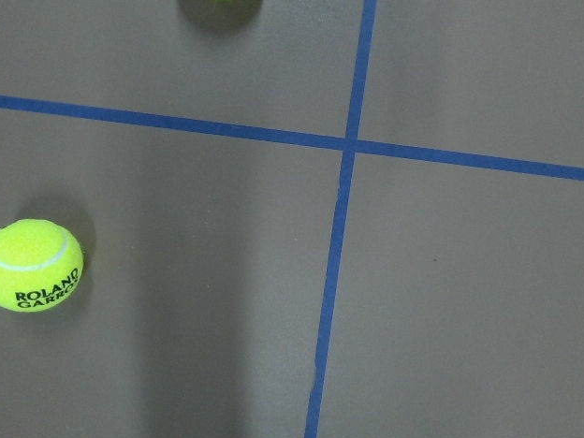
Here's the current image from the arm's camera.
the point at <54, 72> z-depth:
34.6cm
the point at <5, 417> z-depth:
36.7cm
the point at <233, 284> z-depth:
35.9cm
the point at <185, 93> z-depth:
34.7cm
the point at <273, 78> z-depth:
34.7cm
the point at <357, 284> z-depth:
35.9cm
